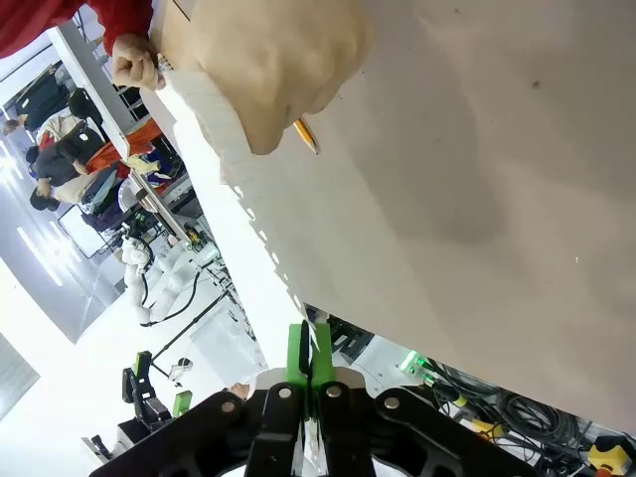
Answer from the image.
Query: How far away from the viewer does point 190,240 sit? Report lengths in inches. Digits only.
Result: 93.1
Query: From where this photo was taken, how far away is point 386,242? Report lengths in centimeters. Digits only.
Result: 36.0
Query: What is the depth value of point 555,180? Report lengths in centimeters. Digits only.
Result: 16.8
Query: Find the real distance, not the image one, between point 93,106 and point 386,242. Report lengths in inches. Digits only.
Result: 73.1
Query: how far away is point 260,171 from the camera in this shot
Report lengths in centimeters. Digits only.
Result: 47.6
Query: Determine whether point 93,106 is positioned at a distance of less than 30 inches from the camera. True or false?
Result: false
